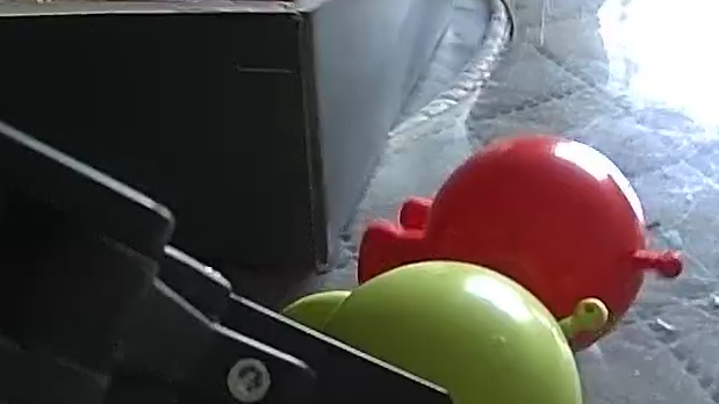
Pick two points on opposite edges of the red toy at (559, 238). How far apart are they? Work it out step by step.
Real size ≈ 5.8 cm
Edge pixels: (425, 198), (677, 274)
Apparent size = √((677 − 425)² + (274 − 198)²) = 263 px
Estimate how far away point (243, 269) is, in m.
0.227
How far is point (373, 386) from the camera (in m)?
0.111
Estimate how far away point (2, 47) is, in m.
0.200
